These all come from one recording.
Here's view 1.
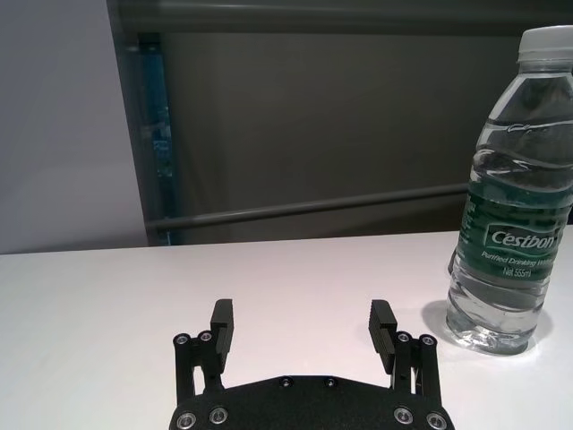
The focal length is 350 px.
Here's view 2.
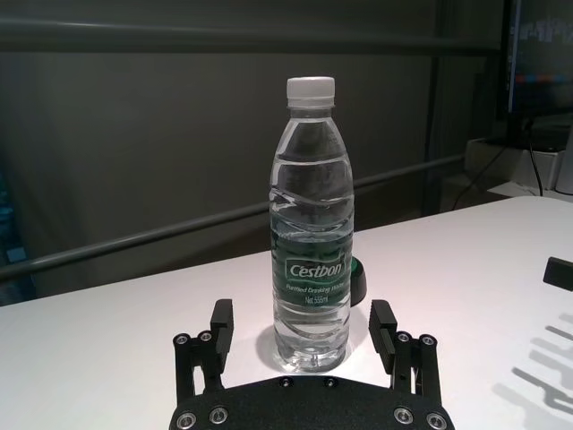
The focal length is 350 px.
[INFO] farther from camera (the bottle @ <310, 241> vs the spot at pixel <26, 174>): the spot at pixel <26, 174>
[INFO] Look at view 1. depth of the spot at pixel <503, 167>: 232 mm
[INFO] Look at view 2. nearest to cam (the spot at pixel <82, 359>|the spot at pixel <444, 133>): the spot at pixel <82, 359>
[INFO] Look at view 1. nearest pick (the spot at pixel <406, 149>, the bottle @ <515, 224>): the bottle @ <515, 224>
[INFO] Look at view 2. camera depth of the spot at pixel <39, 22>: 499 mm
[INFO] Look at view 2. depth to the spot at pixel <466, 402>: 255 mm
